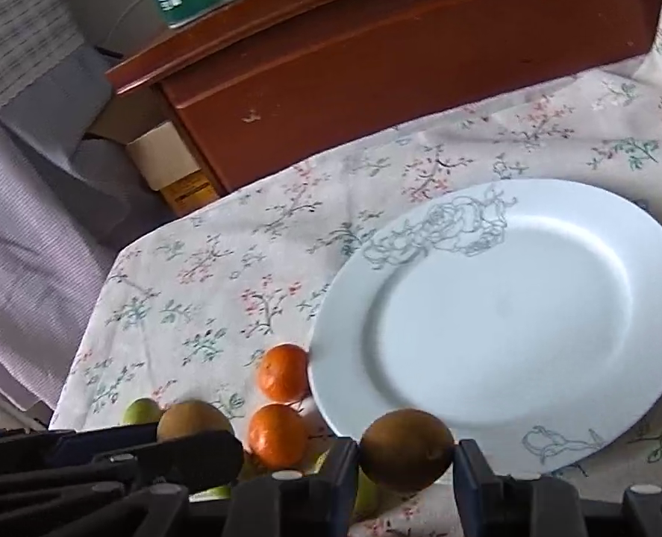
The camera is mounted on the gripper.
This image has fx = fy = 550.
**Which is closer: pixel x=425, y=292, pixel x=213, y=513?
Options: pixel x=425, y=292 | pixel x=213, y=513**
pixel x=213, y=513

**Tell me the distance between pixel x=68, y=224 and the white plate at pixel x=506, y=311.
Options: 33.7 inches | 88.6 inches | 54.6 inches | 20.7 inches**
20.7 inches

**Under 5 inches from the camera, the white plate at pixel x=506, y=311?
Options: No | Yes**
No

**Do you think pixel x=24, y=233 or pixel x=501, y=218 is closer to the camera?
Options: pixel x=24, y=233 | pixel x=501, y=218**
pixel x=501, y=218

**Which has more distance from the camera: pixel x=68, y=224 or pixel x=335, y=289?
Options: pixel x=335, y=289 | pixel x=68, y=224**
pixel x=68, y=224

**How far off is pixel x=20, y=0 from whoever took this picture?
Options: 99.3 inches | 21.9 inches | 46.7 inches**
21.9 inches

